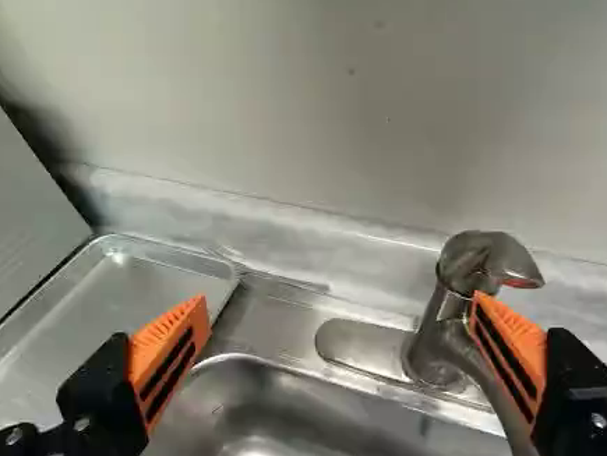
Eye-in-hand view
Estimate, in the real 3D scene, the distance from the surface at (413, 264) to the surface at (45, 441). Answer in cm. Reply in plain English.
The segment joining the surface at (413, 264) and the surface at (45, 441) has a length of 33.6 cm.

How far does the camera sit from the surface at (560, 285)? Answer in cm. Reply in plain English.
The camera is separated from the surface at (560, 285) by 31.9 cm.

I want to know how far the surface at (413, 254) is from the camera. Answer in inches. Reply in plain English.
The depth of the surface at (413, 254) is 14.5 in.

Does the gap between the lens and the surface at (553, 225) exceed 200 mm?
Yep.

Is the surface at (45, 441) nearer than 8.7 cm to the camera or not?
Nope.

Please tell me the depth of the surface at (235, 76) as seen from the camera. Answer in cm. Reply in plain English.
The estimated depth of the surface at (235, 76) from the camera is 32.1 cm.

